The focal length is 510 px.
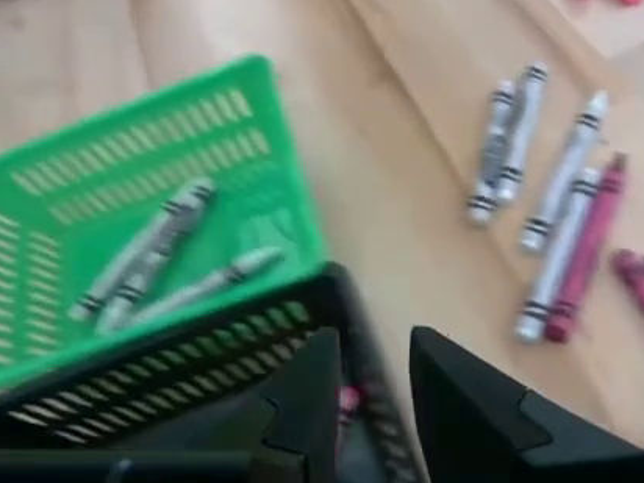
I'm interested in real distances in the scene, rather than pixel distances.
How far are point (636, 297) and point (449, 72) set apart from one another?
14.7 cm

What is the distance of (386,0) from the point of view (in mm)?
309

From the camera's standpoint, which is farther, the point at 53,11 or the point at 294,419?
the point at 53,11

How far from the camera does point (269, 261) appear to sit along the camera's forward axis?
23.7 centimetres

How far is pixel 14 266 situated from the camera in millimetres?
236

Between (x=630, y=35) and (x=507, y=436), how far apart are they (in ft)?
0.876

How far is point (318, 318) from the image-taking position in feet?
0.614

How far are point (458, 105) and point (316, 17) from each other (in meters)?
0.115

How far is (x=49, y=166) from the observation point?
244mm

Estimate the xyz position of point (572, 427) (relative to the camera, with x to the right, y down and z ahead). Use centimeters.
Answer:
(3.2, 2.4, 6.3)

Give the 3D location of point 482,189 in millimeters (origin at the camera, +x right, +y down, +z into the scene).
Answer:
(71, -23, 226)

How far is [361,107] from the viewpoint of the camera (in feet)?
0.899

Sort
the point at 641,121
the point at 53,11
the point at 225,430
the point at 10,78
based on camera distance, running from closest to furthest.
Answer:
the point at 225,430
the point at 641,121
the point at 10,78
the point at 53,11

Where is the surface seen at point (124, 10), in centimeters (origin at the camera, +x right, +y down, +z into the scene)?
(-14.1, -16.5, 36.9)

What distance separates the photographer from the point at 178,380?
19.6 cm

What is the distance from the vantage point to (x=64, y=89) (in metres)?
0.340

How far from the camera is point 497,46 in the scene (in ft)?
0.892

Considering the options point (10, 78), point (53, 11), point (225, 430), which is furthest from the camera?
point (53, 11)

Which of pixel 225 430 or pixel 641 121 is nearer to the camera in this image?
pixel 225 430

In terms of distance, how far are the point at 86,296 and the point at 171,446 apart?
8.7cm

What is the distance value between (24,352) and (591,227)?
24.6 cm

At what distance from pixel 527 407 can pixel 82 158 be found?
235 mm
